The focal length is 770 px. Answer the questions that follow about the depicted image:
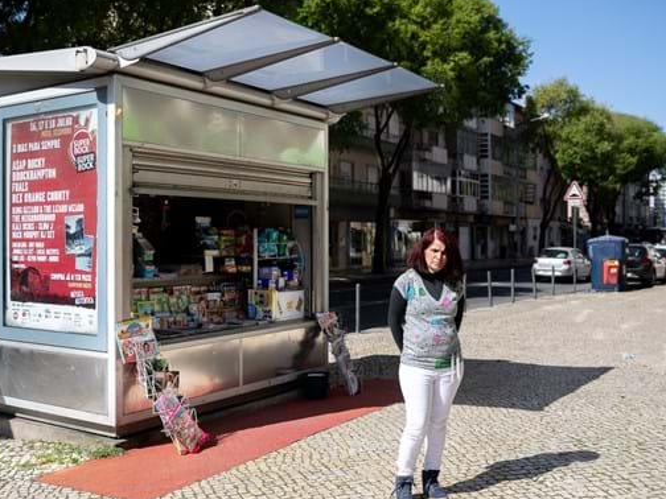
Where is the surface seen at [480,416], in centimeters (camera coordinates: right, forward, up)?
(140, 739, -159)

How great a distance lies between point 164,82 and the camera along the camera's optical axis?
647cm

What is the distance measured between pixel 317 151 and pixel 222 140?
1.74 m

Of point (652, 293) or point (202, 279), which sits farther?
point (652, 293)

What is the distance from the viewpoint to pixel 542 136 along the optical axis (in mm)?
58849

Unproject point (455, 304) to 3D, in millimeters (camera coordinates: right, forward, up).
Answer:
(775, 4923, -349)

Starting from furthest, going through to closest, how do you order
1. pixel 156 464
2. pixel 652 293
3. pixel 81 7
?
pixel 652 293 → pixel 81 7 → pixel 156 464

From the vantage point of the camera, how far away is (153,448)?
6.16 meters

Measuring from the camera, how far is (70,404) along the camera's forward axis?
6.15m

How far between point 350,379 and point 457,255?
12.3 ft

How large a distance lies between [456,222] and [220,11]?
129ft

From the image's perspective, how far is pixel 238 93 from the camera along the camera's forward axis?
7.30 metres

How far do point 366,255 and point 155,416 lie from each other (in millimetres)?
37453

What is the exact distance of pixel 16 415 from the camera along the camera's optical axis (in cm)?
658

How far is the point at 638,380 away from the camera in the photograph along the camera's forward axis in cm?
940

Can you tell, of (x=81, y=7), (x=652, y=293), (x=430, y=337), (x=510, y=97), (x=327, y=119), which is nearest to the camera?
(x=430, y=337)

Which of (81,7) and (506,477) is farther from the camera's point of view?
(81,7)

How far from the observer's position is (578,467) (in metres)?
5.72

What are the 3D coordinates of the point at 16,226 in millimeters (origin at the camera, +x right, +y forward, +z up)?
(-2762, 6558, 202)

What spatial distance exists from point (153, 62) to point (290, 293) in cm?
323

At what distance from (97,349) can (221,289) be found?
2.48 meters

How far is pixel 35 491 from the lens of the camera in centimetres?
513

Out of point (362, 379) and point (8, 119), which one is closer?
point (8, 119)
